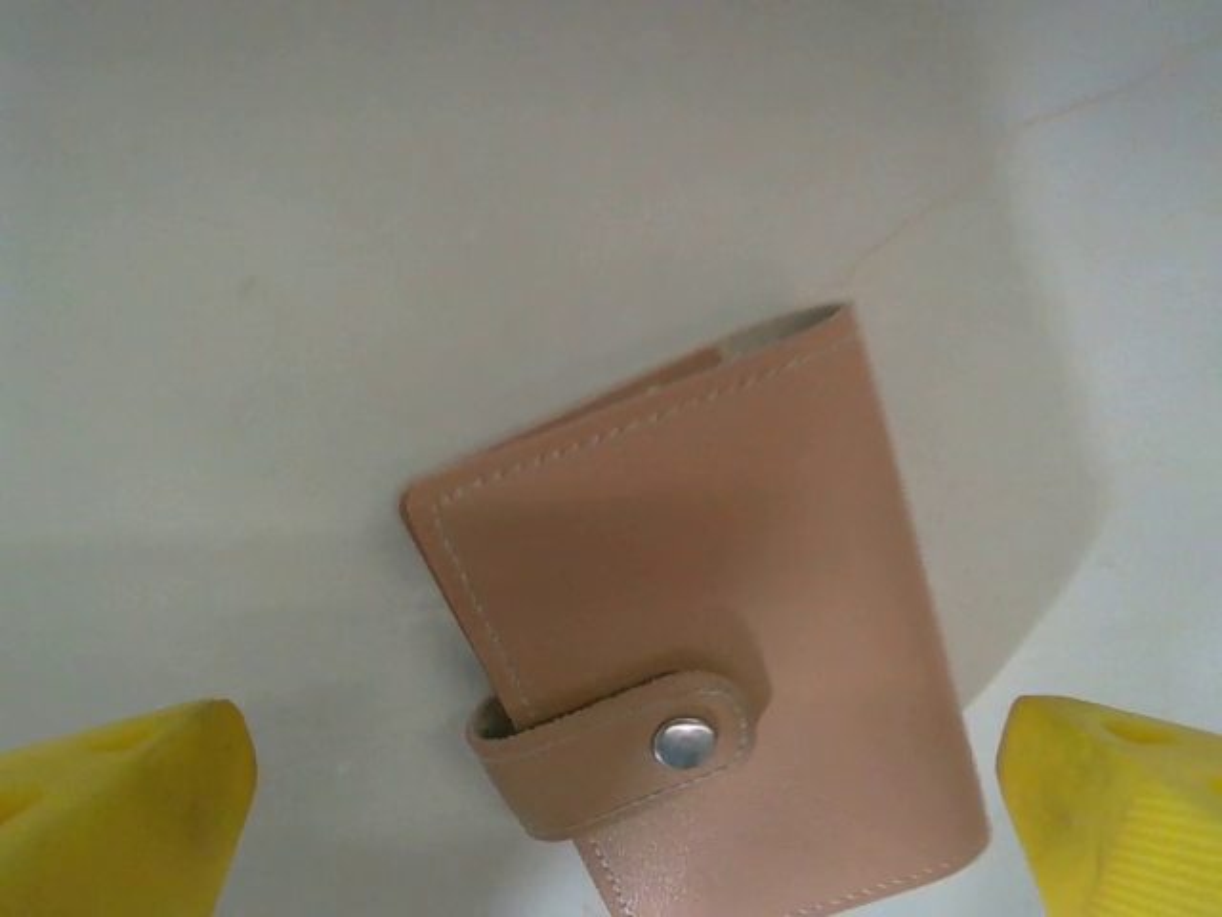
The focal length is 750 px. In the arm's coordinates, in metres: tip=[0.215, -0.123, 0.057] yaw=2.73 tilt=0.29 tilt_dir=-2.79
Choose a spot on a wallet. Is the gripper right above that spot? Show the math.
Wallet: pixel (676, 568)
Where the gripper would land: (598, 663)
Gap right in the picture ≈ 0.012 m
Gap up in the picture ≈ 0.015 m
Picture right, in the arm's axes = (cos(yaw), sin(yaw)) = (cos(2.73), sin(2.73)) = (-0.916, 0.400)
Picture up, in the arm's axes = (-sin(yaw), cos(yaw)) = (-0.400, -0.916)
Move = gap right × picture right + gap up × picture up = 0.012 × (-0.916, 0.400) + 0.015 × (-0.400, -0.916) = (-0.017, -0.009) m
Goal = tip + move = (0.215, -0.123) + (-0.017, -0.009) = (0.198, -0.132) m
Length of the move = √((-0.017)² + (-0.009)²) = 0.019 m
Lined up (within 0.02 m)? 0.019 < 0.02, so yes
